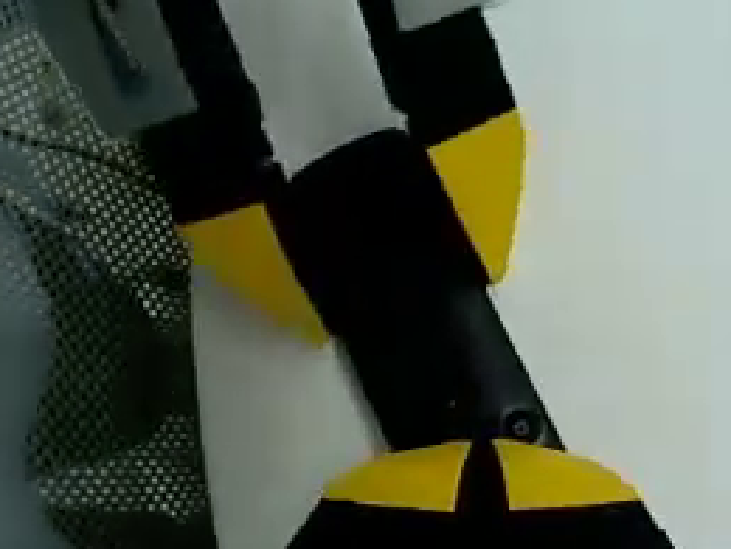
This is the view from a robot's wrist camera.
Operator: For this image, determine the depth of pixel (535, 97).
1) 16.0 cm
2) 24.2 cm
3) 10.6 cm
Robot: 1)
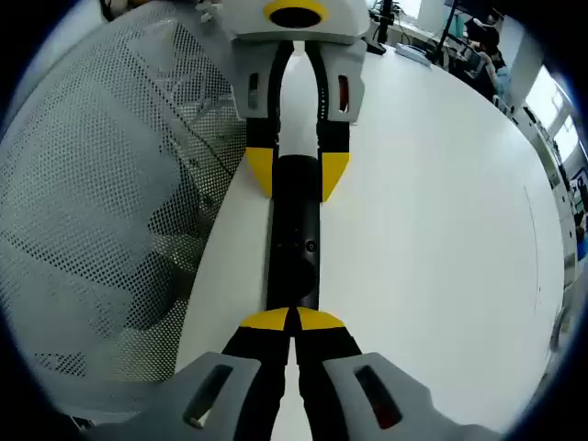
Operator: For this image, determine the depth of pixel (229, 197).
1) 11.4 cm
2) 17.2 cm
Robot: 2)
